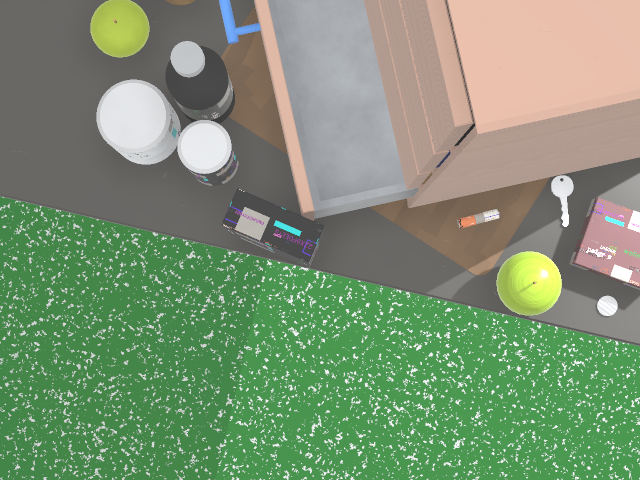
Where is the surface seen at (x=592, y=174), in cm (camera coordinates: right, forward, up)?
(29.3, 142.3, 7.1)

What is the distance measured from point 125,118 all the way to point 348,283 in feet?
3.524

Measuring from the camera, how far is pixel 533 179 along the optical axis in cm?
140.0

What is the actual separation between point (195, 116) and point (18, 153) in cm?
21.0

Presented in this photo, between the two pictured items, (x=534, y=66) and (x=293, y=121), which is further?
(x=293, y=121)

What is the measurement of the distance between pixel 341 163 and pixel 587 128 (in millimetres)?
490

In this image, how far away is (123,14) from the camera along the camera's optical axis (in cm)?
137.3

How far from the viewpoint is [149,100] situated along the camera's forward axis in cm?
131.4

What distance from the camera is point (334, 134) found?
4.639 ft

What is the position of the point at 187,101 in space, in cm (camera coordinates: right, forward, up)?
(-12.8, 127.8, 13.4)

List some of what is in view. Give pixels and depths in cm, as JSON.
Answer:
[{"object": "key", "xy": [562, 193], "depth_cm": 141.8}, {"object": "bottle", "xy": [200, 83], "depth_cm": 124.7}]

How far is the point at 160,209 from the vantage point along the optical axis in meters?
1.418

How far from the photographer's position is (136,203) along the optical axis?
141.8 centimetres

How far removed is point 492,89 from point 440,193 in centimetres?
47.1

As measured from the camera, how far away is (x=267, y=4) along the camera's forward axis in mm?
1283

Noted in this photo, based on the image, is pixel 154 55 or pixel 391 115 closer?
pixel 391 115

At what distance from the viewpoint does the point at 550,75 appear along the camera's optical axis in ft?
2.718

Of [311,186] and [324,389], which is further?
[324,389]
